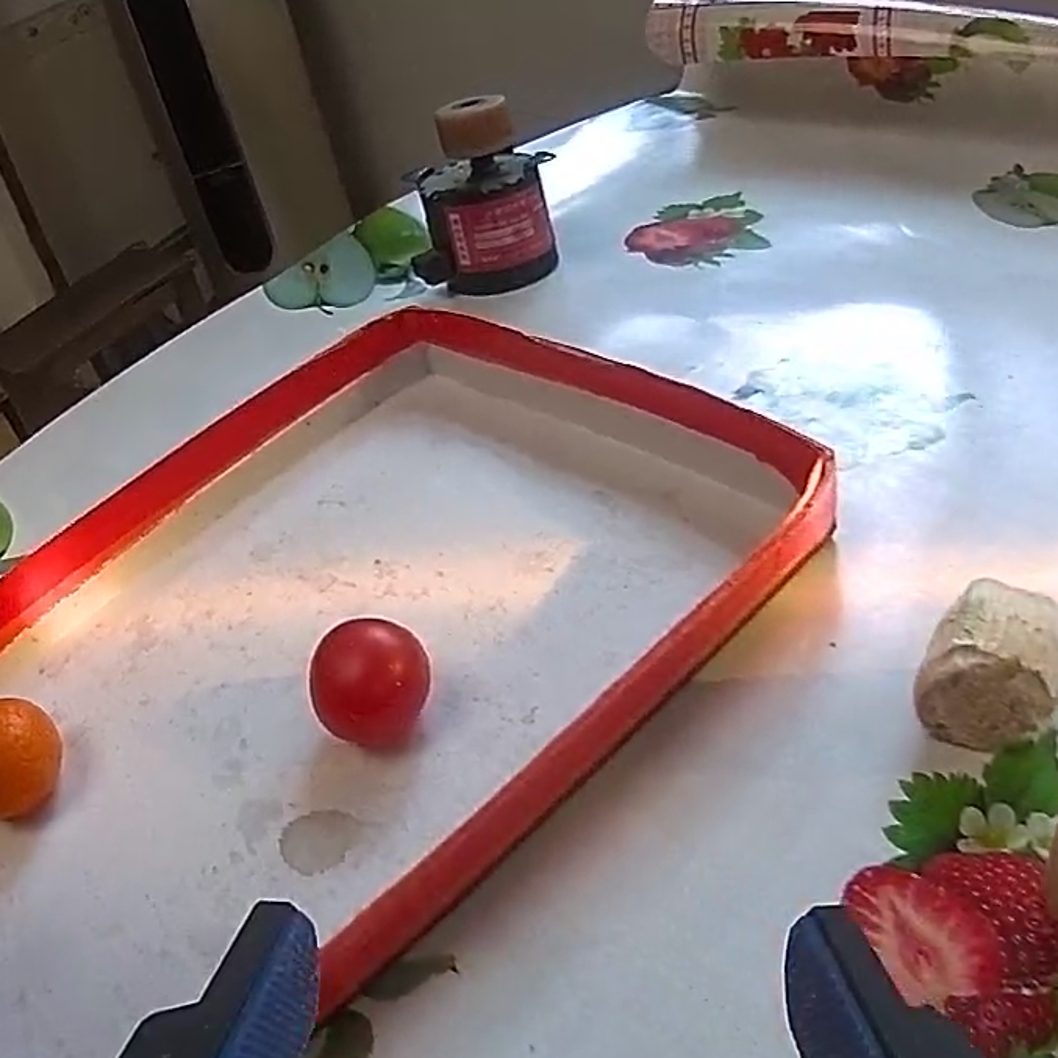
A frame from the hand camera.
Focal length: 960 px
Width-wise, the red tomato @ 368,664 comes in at three centimetres.
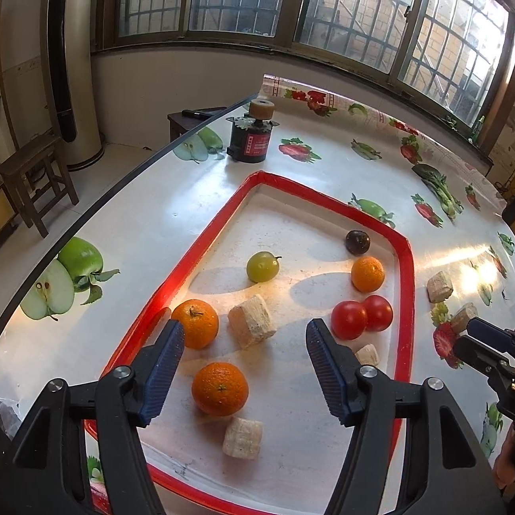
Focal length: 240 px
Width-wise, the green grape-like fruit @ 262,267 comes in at three centimetres.
